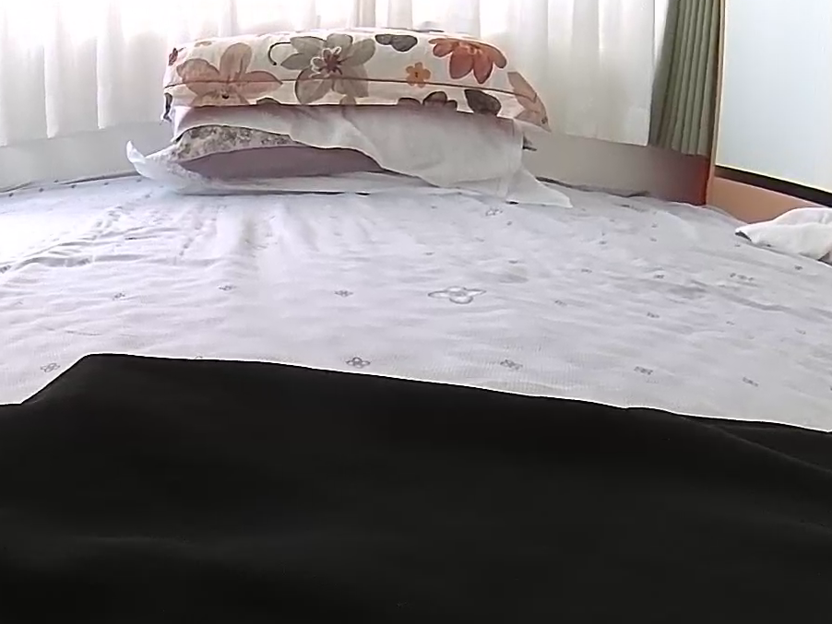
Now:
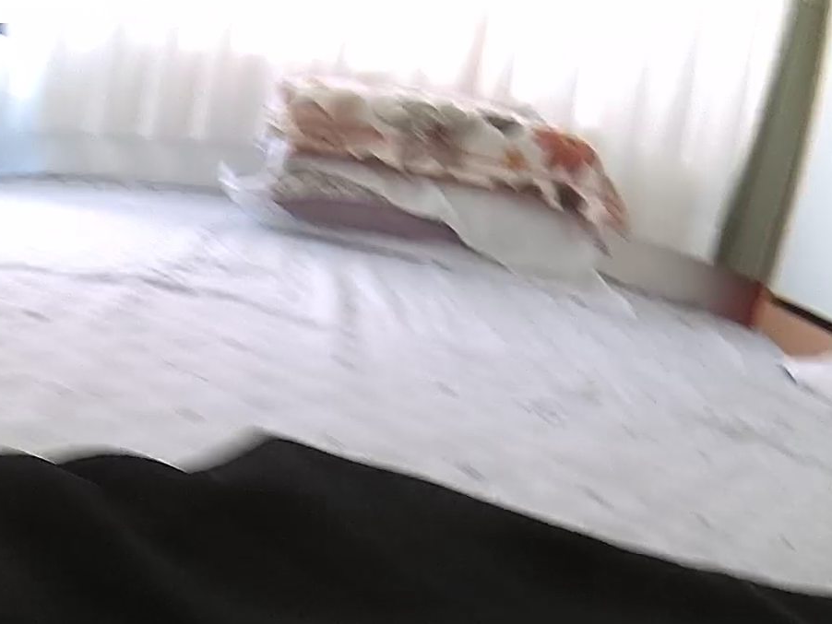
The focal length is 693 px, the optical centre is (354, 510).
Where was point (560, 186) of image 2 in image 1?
[469, 91]
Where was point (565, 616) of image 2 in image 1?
[447, 481]
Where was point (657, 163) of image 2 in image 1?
[573, 57]
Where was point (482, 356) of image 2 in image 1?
[393, 259]
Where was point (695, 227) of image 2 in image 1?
[624, 113]
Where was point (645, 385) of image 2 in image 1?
[581, 262]
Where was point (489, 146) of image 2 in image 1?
[387, 65]
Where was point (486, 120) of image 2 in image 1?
[380, 40]
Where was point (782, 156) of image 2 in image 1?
[701, 28]
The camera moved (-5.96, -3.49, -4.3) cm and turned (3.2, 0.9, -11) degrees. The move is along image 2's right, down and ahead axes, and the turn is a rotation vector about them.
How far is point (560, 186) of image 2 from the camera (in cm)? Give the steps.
In image 1: (469, 91)
Lens distortion: too large to triangulate
Depth ≈ 117.5 cm
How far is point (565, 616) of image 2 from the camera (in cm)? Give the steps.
In image 1: (447, 481)
Lens distortion: too large to triangulate
Depth ≈ 27.4 cm
